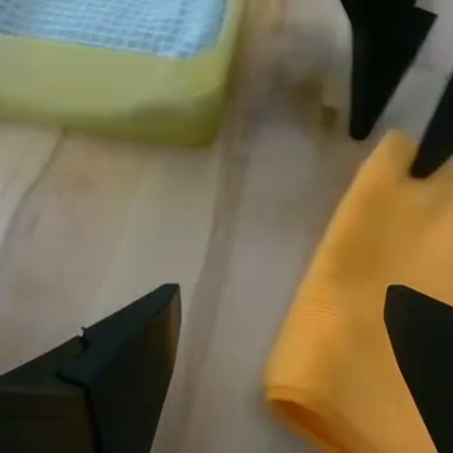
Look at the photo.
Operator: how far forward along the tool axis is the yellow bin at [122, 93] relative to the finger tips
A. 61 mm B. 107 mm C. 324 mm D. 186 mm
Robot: B
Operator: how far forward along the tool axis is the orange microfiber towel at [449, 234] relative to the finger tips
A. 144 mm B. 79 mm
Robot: B
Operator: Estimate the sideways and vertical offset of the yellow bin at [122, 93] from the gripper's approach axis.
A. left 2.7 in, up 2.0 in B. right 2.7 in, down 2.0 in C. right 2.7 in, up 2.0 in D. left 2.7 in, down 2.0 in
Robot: A
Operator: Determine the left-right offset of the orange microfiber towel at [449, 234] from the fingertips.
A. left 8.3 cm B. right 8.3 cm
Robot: B
